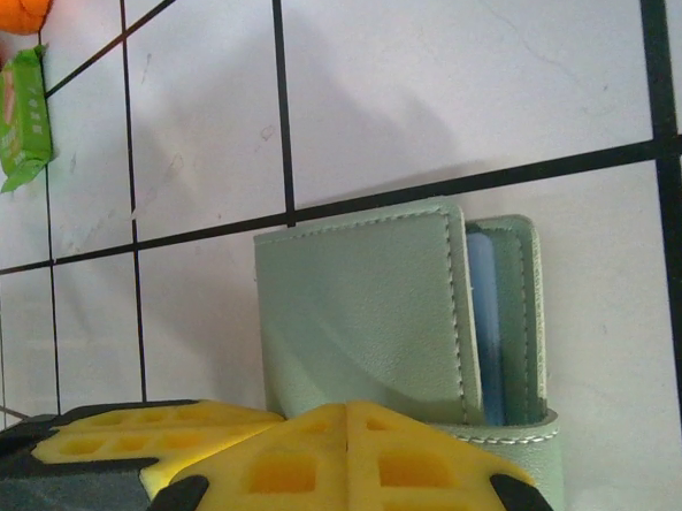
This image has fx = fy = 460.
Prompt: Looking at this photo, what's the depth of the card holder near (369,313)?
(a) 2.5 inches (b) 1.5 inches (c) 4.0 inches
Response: c

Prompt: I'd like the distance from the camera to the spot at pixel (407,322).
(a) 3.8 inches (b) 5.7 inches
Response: a

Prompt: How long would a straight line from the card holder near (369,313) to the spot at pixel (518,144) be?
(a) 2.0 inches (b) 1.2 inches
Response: a

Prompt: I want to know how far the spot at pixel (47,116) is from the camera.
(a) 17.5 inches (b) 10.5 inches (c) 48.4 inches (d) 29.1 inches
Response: b

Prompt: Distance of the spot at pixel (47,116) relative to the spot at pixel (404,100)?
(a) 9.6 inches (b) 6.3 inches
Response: a

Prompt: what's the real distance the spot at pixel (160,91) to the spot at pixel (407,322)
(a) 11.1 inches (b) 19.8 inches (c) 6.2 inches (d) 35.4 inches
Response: c

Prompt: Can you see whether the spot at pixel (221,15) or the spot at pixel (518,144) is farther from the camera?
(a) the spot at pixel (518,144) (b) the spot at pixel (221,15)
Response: b

